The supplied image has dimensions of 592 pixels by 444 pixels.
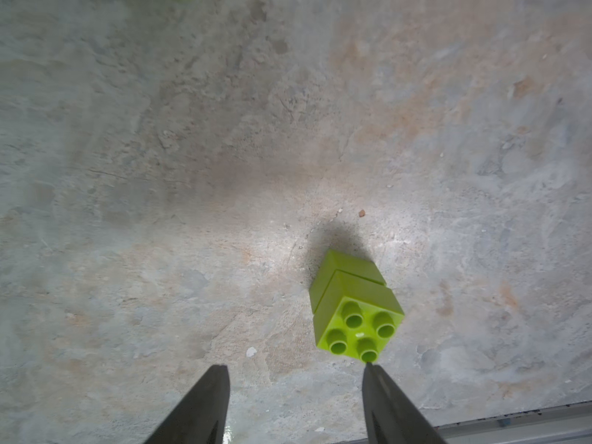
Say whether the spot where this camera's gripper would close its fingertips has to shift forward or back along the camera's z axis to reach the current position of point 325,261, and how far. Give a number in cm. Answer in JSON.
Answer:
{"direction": "forward", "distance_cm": 4.5}

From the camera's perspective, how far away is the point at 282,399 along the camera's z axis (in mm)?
189

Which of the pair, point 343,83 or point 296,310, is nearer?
point 343,83

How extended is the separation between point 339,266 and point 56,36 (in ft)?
0.46

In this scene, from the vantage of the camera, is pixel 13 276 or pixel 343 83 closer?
pixel 343 83

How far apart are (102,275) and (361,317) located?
0.453 feet

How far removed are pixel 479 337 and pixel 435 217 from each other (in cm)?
10.8

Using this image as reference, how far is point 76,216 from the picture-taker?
0.12 m

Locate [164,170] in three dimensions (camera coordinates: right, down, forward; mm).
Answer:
(-61, -22, 116)

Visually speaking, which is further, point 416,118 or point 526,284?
point 526,284

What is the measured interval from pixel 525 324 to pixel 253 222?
0.20 metres

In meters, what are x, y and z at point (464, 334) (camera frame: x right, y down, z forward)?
(0.121, 0.076, 0.174)

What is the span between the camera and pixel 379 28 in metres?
0.10

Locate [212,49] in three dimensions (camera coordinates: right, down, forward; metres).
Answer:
(-0.032, -0.062, 0.099)

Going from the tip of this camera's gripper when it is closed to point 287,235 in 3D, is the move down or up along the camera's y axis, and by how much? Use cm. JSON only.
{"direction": "up", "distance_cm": 4.7}

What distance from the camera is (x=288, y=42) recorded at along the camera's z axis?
0.10 meters

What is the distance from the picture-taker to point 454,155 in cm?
12.1

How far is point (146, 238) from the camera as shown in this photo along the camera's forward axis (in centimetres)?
12.9

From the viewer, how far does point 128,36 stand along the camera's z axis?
0.313ft

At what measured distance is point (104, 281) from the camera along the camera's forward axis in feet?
0.45

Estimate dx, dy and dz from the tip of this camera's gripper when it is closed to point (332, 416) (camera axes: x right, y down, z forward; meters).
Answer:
(0.030, 0.098, 0.109)

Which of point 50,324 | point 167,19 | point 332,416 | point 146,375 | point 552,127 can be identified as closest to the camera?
point 167,19

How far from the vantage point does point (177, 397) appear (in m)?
0.18

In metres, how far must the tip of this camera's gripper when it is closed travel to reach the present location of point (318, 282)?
0.05

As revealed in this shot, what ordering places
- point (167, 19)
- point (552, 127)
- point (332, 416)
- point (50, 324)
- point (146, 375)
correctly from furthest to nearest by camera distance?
point (332, 416) → point (146, 375) → point (50, 324) → point (552, 127) → point (167, 19)

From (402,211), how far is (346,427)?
7.52 inches

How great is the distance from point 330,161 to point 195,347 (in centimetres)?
14.0
